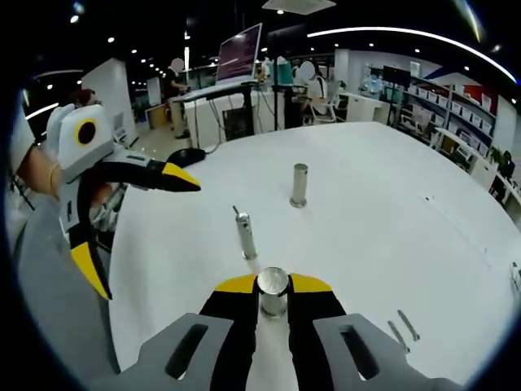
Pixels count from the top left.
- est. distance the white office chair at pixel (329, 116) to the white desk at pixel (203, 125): 65 inches
